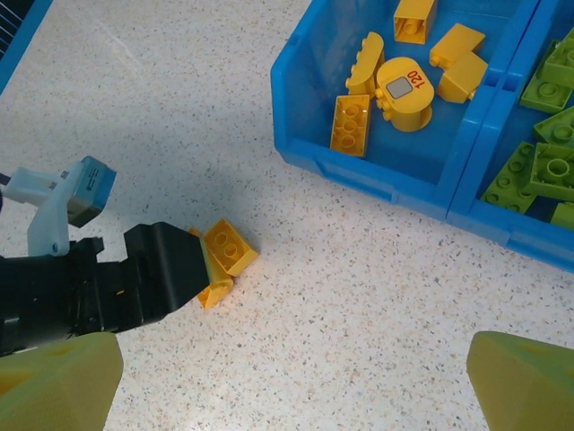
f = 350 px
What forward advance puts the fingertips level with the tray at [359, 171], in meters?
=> 0.198 m
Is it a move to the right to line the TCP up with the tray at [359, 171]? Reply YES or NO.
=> YES
